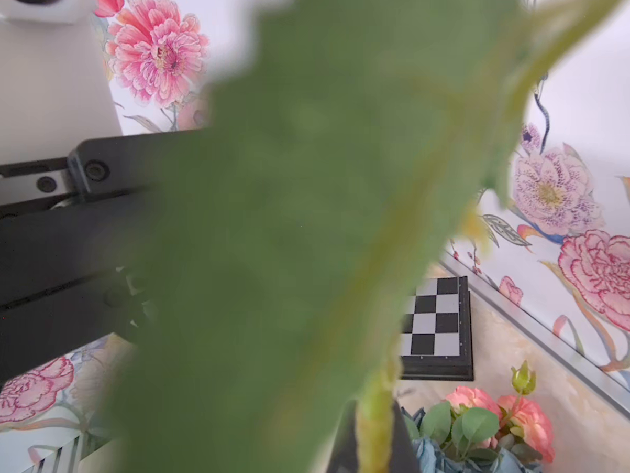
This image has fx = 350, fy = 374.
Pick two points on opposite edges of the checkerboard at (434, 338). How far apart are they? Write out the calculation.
Physical size: about 16.1 cm
Edge pixels: (432, 279), (437, 378)
Apparent size = sqrt((437 - 432)^2 + (378 - 279)^2) = 99 px
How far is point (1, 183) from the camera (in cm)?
11.4
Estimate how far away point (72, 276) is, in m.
0.121
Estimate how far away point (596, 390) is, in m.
0.457
